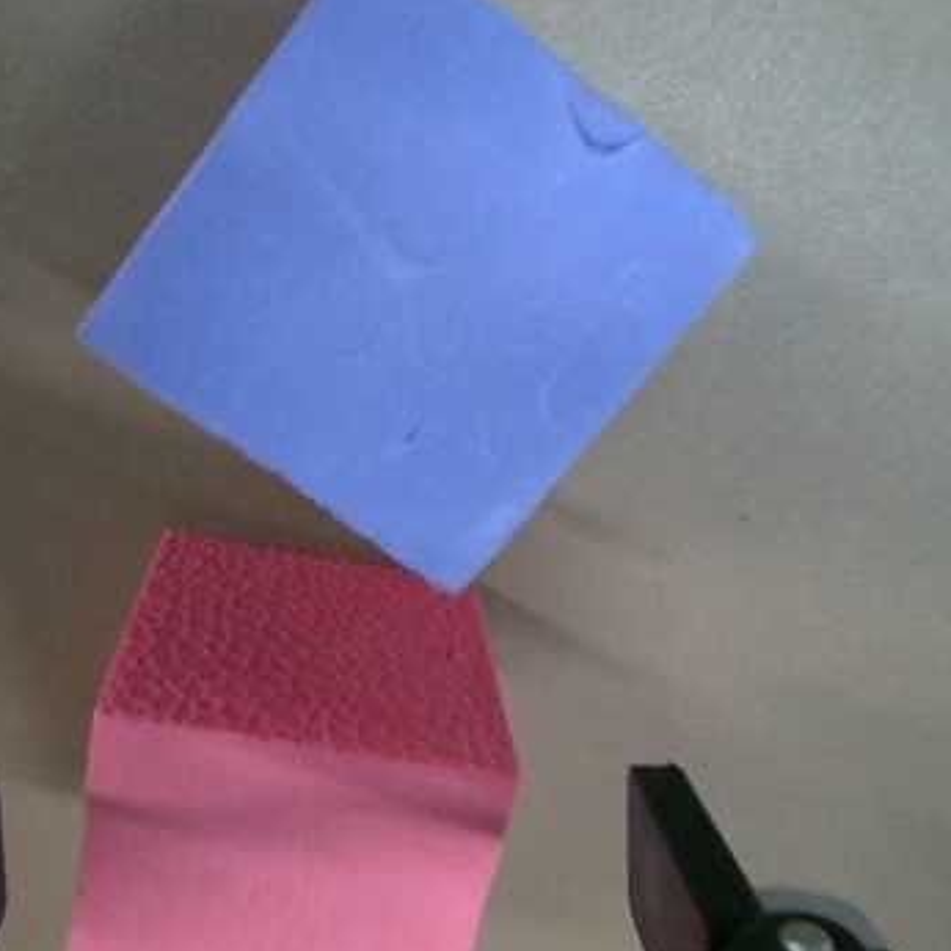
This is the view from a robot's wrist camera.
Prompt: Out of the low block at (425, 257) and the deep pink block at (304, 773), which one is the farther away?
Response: It's the deep pink block.

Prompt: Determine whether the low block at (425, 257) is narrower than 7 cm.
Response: yes

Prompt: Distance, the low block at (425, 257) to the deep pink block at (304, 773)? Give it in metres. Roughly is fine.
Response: Approximately 0.07 m.

